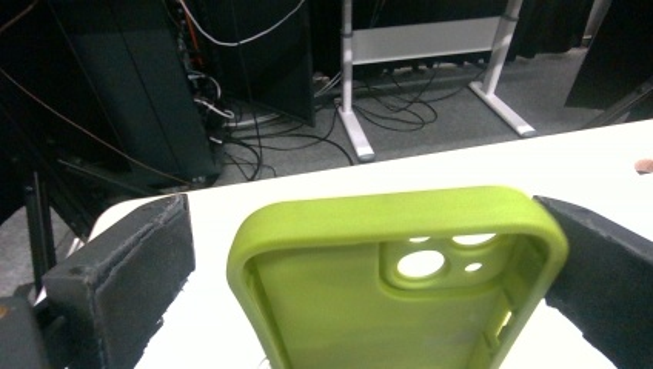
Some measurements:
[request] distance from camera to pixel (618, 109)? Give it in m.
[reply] 1.299
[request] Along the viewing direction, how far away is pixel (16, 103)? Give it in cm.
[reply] 82.5
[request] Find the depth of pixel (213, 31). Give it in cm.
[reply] 130.0
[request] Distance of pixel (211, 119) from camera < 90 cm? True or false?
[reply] False
